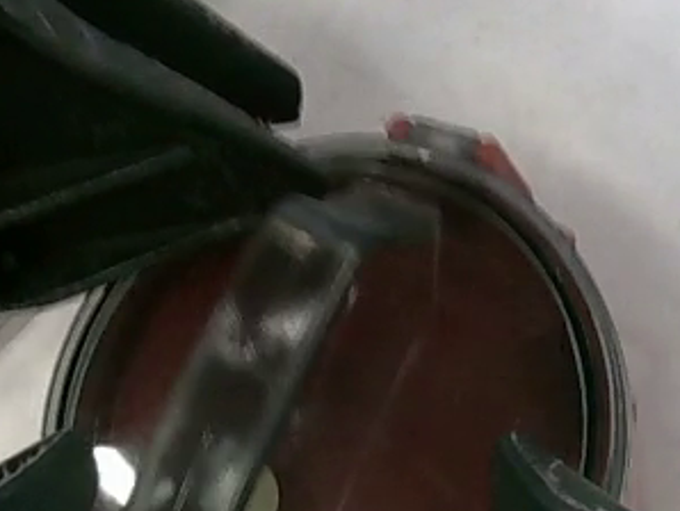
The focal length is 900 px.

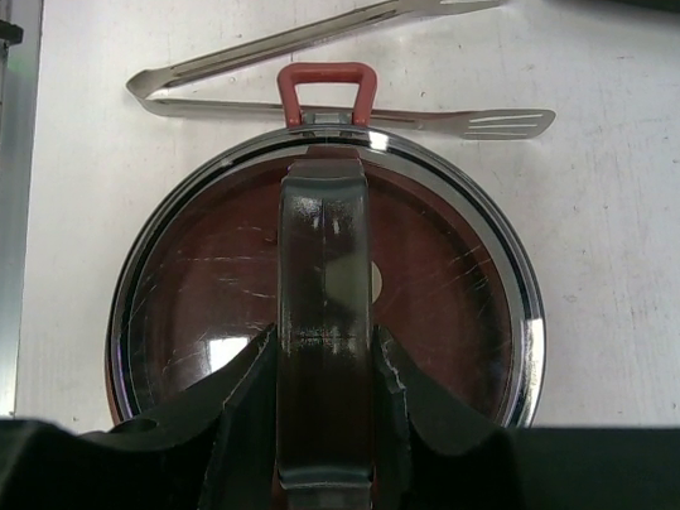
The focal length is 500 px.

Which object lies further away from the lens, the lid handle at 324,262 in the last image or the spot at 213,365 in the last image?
the spot at 213,365 in the last image
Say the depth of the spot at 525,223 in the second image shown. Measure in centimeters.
32.8 cm
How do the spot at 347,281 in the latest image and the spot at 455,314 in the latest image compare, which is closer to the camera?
the spot at 347,281 in the latest image
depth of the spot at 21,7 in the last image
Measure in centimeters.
37.7 cm
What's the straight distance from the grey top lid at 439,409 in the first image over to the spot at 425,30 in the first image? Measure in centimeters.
25.0 cm
